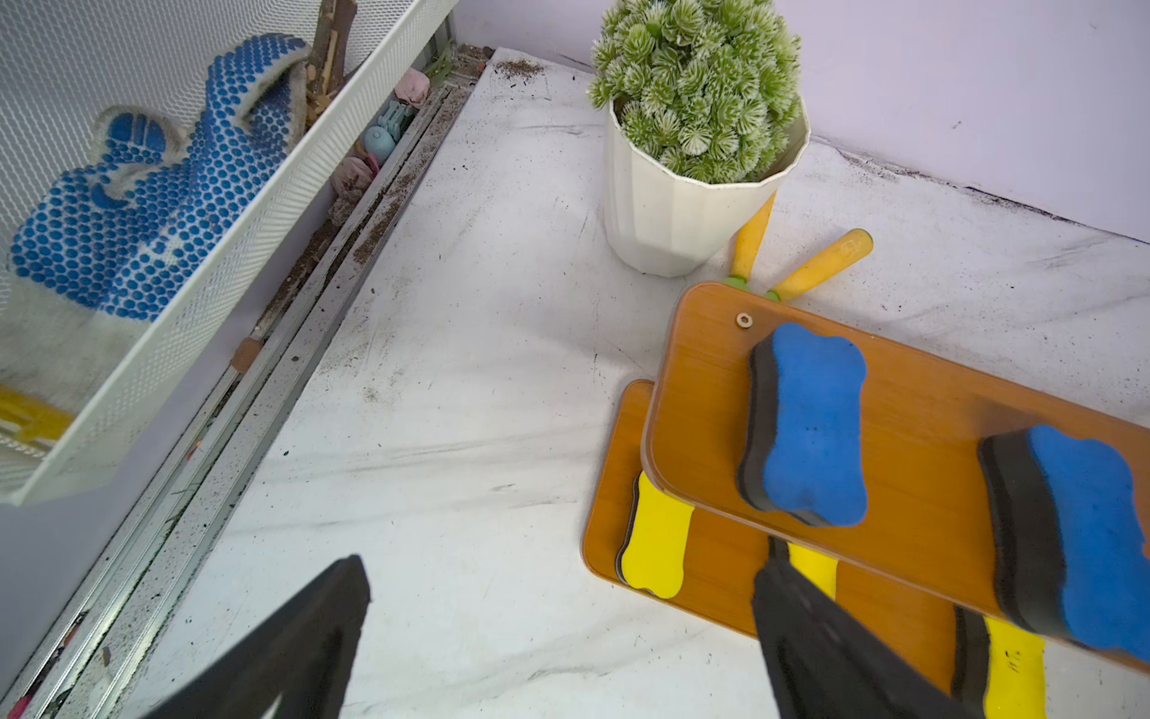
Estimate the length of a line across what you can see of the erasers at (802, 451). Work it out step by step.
Actual size ≈ 7.1 cm
Endpoints: (802, 326), (802, 522)
Size in pixels = 522 - 326 = 196 px
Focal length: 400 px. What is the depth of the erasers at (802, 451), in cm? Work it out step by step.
Distance from the camera = focal length · actual size / size in pixels = 400 · 7.1 / 196 = 14.5 cm
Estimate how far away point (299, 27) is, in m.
0.217
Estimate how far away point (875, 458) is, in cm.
16.8
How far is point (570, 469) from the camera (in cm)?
29.8
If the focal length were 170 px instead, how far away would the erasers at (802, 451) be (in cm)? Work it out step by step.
Distance from the camera = focal length · actual size / size in pixels = 170 · 7.1 / 196 = 6.2 cm
